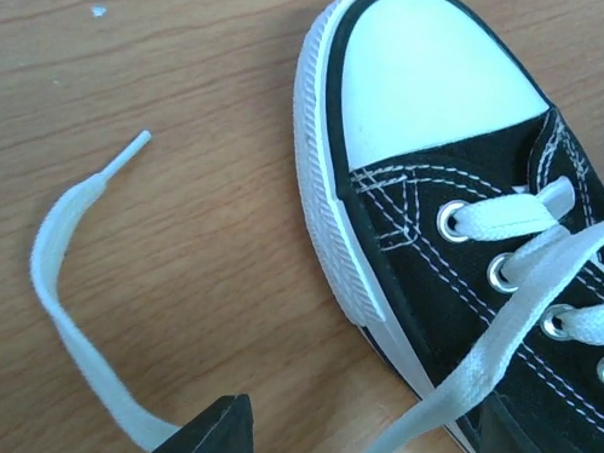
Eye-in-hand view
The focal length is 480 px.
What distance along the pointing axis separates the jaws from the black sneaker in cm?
3.1
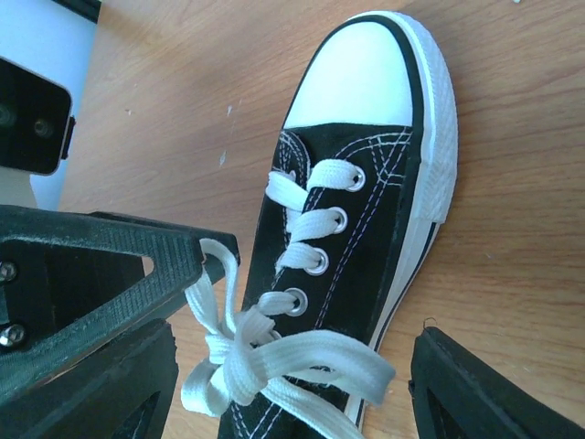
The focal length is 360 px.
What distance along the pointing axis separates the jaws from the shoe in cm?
5.6
